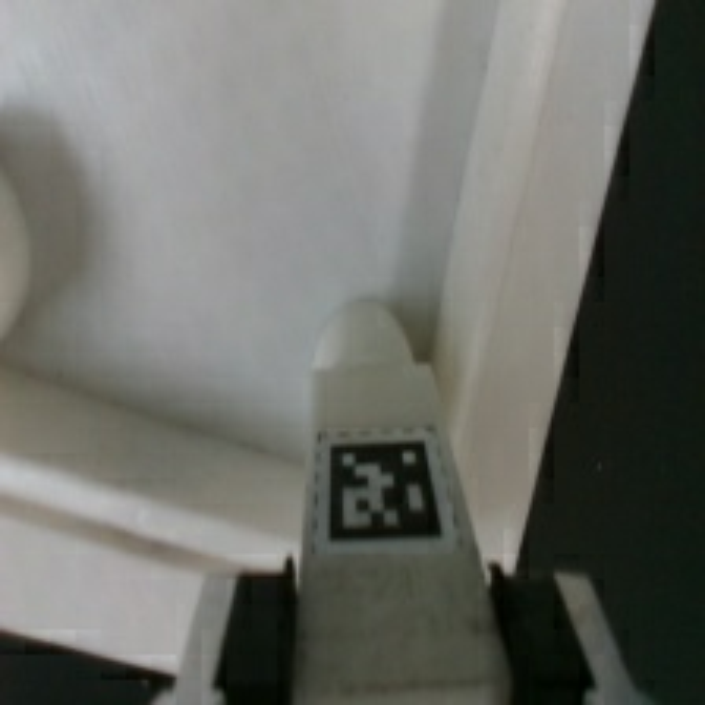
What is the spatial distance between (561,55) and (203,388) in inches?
4.45

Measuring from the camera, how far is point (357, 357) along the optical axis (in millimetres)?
141

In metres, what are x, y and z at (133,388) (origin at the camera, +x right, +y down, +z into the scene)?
(-0.069, 0.007, 0.153)

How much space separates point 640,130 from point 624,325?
0.04 m

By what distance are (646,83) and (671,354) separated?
0.173 ft

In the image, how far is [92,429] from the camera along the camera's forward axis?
0.14 m

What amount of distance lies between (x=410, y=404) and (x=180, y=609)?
7.5 cm

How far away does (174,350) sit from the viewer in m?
0.15

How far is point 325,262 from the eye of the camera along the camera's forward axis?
15.0cm

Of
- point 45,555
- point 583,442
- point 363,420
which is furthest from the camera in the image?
point 583,442

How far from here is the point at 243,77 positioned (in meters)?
0.14

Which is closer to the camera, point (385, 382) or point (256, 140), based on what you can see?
point (385, 382)

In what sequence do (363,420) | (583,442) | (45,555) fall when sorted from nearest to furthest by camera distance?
(363,420) → (45,555) → (583,442)

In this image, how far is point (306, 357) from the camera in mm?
155

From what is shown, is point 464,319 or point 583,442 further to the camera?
point 583,442

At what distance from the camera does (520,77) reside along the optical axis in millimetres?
120

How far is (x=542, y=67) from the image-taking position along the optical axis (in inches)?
4.67

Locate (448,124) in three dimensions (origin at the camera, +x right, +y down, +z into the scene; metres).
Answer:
(0.026, -0.036, 0.144)

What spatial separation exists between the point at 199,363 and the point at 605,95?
119mm

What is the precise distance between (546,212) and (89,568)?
131mm

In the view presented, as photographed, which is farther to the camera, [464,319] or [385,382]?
[464,319]

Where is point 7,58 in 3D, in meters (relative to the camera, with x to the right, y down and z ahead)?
(-0.093, -0.043, 0.132)

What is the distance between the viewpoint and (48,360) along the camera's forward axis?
0.15m
